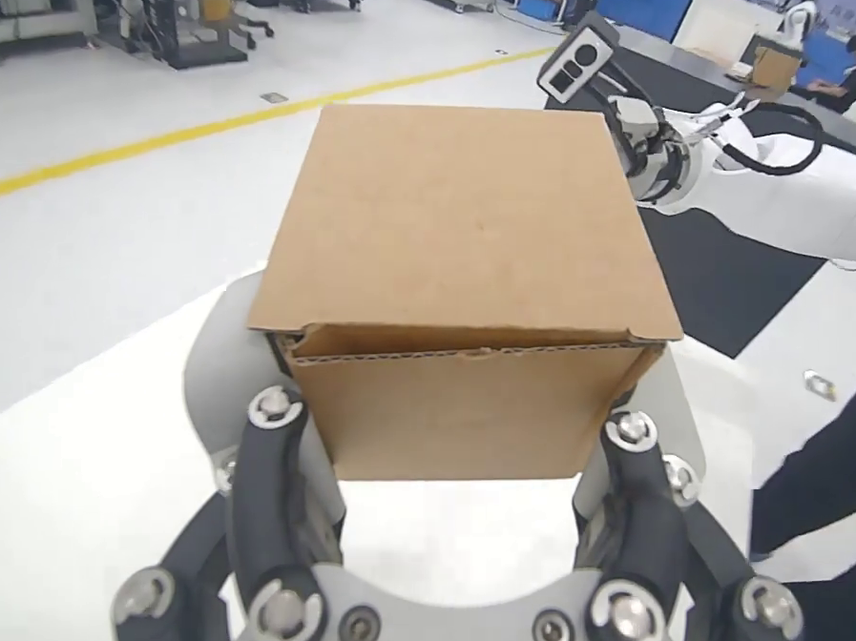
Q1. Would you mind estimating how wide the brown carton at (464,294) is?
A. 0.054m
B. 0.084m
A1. B

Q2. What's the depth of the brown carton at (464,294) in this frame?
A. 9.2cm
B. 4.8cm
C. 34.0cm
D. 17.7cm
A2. A

